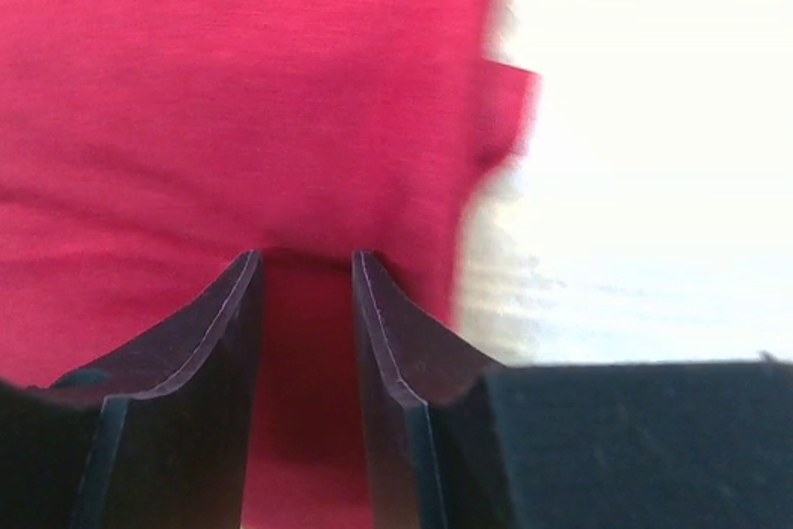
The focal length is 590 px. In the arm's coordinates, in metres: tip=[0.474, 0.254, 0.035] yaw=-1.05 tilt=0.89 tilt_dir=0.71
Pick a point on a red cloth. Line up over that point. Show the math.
Red cloth: at (147, 53)
Spot straight below the gripper: (307, 265)
Offset right in the picture ≈ -0.042 m
Offset up in the picture ≈ 0.057 m
Picture right, in the arm's axes = (cos(yaw), sin(yaw)) = (cos(-1.05), sin(-1.05)) = (0.498, -0.867)
Picture up, in the arm's axes = (-sin(yaw), cos(yaw)) = (0.867, 0.498)
Move = offset right × picture right + offset up × picture up = -0.042 × (0.498, -0.867) + 0.057 × (0.867, 0.498) = (0.029, 0.065) m
Goal = tip + move = (0.474, 0.254) + (0.029, 0.065) = (0.503, 0.319) m
Length of the move = √(0.029² + 0.065²) = 0.071 m
Lined up already (within 0.02 m)? 0.071 ≥ 0.02, so no
